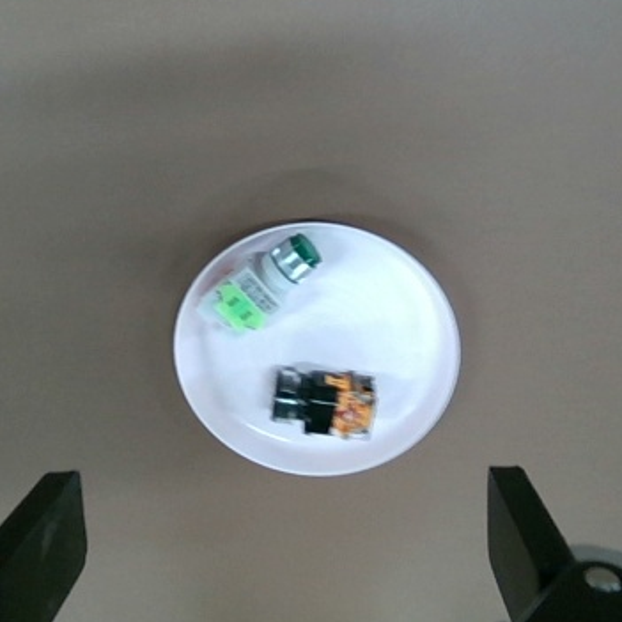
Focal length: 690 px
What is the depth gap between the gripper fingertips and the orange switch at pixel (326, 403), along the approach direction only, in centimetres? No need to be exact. Estimated 27 cm.
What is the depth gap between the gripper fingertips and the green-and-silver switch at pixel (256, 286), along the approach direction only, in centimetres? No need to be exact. Estimated 26 cm.
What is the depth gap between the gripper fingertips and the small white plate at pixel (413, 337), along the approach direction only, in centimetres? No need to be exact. Estimated 29 cm.
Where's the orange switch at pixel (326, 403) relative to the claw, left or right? For the orange switch at pixel (326, 403), it's right.
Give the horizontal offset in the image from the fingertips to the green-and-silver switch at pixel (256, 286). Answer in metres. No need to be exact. From here, 0.03 m left.
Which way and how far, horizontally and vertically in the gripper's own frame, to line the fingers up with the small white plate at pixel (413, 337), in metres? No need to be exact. You'd move 0.07 m right and 0.04 m down.
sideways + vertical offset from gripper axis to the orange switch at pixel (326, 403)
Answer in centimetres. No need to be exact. The gripper should go 1 cm right and 8 cm down.
